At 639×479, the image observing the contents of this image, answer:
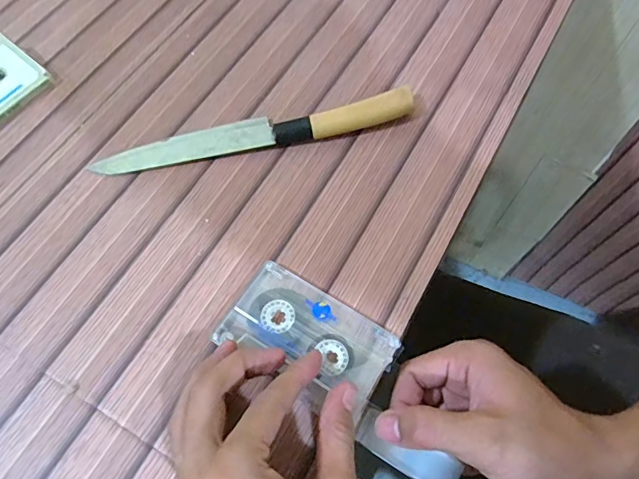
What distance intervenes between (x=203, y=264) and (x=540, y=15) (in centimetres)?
36.0

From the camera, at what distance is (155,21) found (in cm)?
43.1

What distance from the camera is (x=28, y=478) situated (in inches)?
10.63

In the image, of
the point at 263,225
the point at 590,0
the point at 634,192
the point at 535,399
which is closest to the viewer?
the point at 535,399

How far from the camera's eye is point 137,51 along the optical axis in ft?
1.36

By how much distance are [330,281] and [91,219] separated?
0.18 m

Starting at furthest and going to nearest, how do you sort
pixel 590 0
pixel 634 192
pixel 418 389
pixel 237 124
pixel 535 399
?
pixel 634 192 > pixel 590 0 > pixel 237 124 > pixel 418 389 > pixel 535 399

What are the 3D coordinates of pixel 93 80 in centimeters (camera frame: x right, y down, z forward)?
(-19.2, -13.5, 39.9)

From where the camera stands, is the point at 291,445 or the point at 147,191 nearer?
the point at 291,445

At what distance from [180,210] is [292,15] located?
217mm

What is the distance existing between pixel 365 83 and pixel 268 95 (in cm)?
8.1

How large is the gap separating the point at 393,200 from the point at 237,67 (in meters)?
0.18

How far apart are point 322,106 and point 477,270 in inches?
31.93

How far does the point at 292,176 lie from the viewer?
352 mm

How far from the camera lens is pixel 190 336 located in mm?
303

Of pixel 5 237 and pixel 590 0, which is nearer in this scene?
pixel 5 237

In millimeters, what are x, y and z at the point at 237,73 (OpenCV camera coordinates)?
(-69, -140, 398)

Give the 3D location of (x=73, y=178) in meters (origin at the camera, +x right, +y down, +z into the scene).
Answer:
(-0.188, -0.046, 0.358)

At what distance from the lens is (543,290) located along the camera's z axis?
1067 millimetres

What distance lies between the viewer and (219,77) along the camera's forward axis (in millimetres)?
398

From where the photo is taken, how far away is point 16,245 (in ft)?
1.10

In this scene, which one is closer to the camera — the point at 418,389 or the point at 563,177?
the point at 418,389

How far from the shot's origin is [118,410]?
283mm
